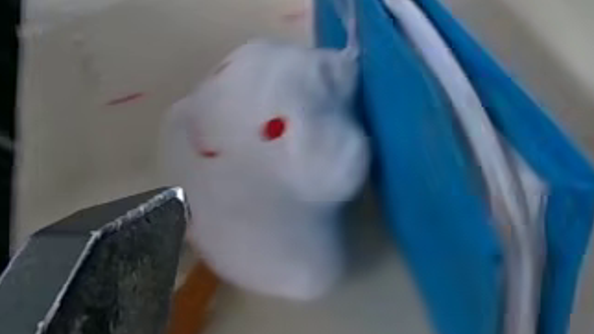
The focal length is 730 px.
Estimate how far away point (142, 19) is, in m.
0.33
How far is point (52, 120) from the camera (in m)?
0.29
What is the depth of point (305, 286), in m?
0.21
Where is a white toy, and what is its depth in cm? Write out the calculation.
Pixel: (266, 155)
Edge pixels: (244, 287), (282, 43)
Span in pixels = sqrt((282 - 244)**2 + (287 - 43)**2) = 247 px
True span ~ 7.1 cm
Distance = focal length * true span / span in pixels = 730 * 7.1 / 247 = 21.0 cm
